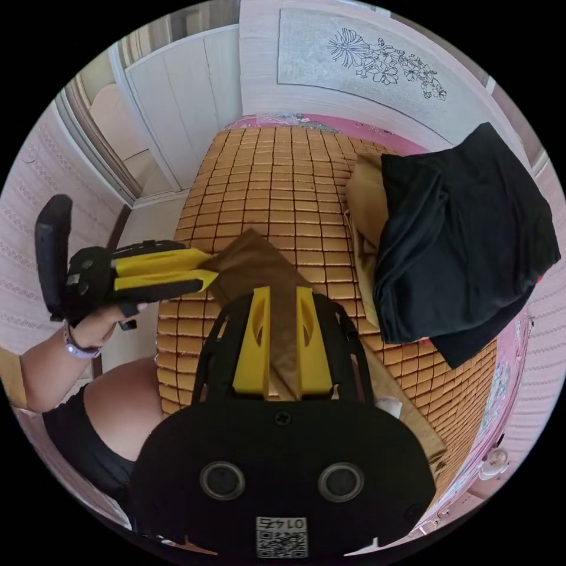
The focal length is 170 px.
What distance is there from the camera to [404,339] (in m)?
0.19

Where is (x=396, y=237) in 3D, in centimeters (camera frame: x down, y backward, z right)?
(-5.0, -13.4, 10.9)

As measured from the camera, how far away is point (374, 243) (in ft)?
0.71

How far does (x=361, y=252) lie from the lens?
0.23 m

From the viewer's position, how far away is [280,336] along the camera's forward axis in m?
0.20

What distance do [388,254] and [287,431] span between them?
0.17 m

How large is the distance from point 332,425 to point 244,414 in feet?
0.10

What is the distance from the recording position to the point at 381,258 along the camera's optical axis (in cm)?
15.0

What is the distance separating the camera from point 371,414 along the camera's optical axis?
43 mm

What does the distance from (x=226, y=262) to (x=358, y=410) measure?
22.6cm

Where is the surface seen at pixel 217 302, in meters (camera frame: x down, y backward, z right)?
(0.019, -0.215, -0.091)

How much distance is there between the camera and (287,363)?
0.645 feet

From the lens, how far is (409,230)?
12.9cm

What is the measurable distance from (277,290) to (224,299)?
0.242 feet

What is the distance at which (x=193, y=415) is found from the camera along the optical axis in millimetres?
42

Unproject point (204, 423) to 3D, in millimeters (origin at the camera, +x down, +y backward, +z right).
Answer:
(45, -41, -27)

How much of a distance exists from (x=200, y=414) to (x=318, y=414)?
40 millimetres

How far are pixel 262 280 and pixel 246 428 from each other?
0.622 feet
